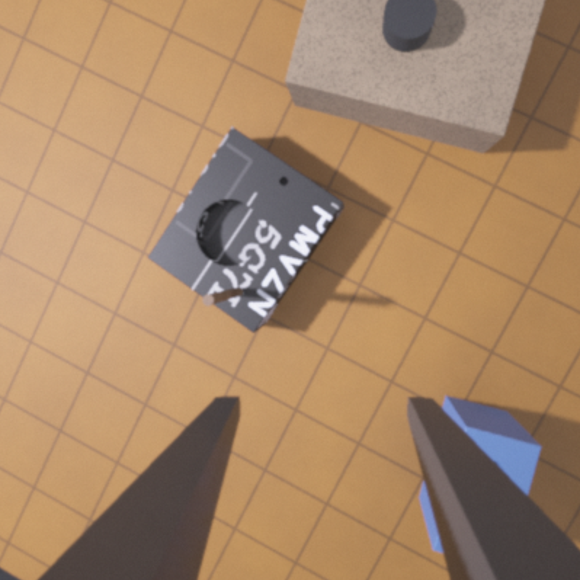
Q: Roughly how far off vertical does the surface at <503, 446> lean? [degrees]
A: 89
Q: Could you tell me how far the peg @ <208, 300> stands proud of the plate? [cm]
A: 4.7
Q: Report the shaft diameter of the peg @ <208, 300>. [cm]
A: 0.5
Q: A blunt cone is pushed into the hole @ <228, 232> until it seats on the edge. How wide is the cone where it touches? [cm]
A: 3.5
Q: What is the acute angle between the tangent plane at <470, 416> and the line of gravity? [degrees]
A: 0
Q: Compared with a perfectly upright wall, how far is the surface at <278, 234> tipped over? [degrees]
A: 90
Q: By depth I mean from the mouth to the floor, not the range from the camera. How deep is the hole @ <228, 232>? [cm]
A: 1.0
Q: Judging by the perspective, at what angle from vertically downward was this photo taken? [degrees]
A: 10
